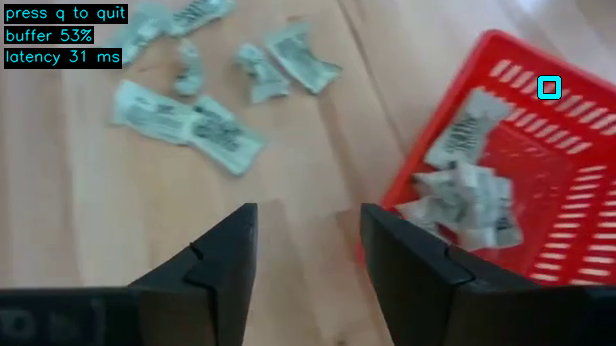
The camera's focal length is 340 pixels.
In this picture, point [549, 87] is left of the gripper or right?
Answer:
right
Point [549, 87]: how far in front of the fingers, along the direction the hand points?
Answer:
10.0 cm
